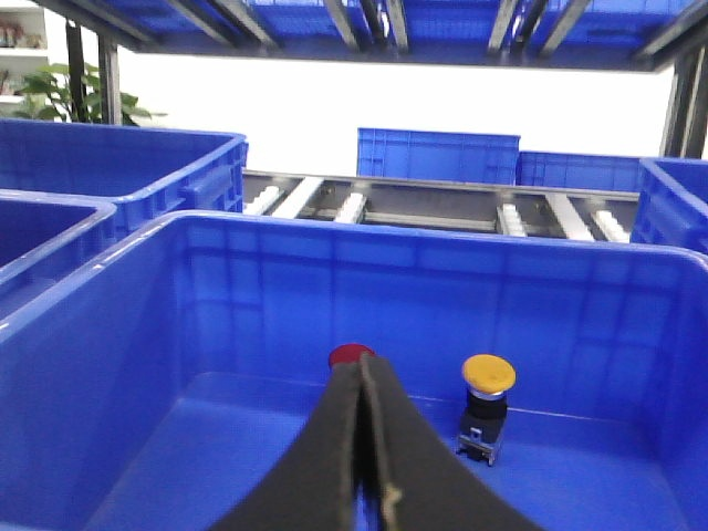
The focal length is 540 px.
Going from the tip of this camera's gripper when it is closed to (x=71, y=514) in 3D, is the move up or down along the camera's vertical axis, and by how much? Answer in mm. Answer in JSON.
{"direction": "down", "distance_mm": 134}

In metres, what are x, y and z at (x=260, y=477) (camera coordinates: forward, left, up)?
(0.410, 0.067, -0.168)

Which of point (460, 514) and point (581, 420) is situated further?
point (581, 420)

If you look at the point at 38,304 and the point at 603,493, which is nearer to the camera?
the point at 38,304

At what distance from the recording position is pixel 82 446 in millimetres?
354

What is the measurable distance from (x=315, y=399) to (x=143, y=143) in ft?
1.639

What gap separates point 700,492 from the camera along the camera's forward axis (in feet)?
1.205

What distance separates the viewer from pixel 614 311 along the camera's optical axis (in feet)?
1.432

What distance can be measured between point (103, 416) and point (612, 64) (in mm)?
1867

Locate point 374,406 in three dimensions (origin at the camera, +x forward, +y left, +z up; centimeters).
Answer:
(9.2, -0.4, -2.6)

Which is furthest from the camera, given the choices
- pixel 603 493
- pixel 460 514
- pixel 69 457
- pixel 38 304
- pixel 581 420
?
pixel 581 420

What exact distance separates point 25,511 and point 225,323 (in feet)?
0.717

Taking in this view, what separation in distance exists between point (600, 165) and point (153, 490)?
169.7cm

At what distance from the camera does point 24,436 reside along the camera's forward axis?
30.1cm

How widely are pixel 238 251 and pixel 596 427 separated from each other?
34.0 centimetres

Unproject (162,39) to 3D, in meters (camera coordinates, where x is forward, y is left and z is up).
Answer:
(2.008, 0.689, 0.780)

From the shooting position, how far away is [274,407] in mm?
480

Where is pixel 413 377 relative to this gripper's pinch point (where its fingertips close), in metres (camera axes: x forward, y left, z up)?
(0.371, -0.053, -0.080)

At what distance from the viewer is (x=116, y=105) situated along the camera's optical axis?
201.3 centimetres

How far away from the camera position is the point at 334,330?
18.97 inches

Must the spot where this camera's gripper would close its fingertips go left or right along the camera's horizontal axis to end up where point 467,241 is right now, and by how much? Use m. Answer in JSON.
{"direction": "right", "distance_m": 0.090}

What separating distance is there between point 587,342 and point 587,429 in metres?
0.078

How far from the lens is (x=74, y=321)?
0.337 metres

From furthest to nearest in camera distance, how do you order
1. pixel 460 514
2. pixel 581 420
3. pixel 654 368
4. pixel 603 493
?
1. pixel 581 420
2. pixel 654 368
3. pixel 603 493
4. pixel 460 514

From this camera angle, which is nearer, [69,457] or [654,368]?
[69,457]

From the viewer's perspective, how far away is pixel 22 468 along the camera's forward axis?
0.301 m

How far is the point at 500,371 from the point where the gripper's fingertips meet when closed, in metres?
0.315
